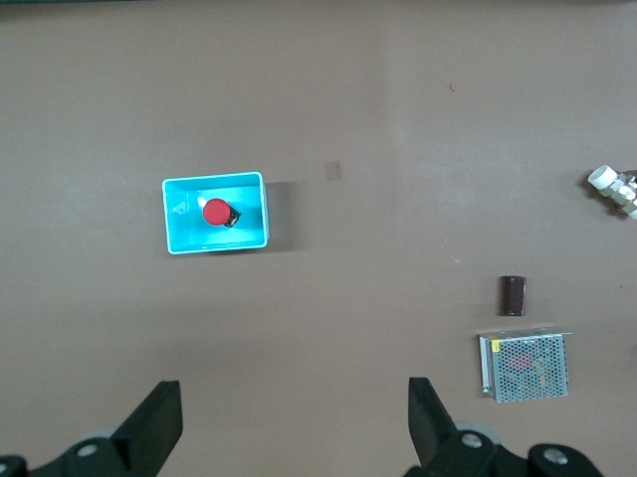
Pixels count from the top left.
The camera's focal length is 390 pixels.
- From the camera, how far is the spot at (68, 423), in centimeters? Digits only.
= 63.8
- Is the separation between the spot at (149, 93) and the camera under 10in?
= No
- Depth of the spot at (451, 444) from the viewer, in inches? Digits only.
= 4.1
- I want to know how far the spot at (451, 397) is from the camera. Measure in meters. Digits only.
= 0.628
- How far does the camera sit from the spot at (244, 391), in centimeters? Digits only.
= 63.2
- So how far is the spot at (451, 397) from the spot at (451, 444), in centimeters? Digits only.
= 58.7
